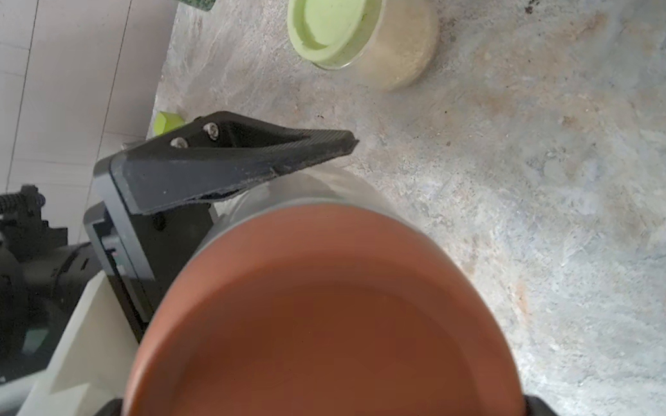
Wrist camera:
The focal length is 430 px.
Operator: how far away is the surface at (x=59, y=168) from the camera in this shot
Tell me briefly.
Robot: Maybe 71.3 centimeters.
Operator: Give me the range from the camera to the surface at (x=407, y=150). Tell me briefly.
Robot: Roughly 38.9 centimeters from the viewpoint.
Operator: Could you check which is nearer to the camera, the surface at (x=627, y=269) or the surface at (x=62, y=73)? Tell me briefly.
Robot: Should be the surface at (x=627, y=269).
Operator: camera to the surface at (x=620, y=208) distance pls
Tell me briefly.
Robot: The camera is 28.9 centimeters from the surface at (x=620, y=208).
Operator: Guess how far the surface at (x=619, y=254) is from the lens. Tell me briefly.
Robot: Depth: 29.1 centimeters.
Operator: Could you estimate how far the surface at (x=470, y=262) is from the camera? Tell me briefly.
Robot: 35.5 centimeters or so.
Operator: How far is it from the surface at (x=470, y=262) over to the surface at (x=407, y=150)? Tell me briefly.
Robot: approx 10.4 centimeters
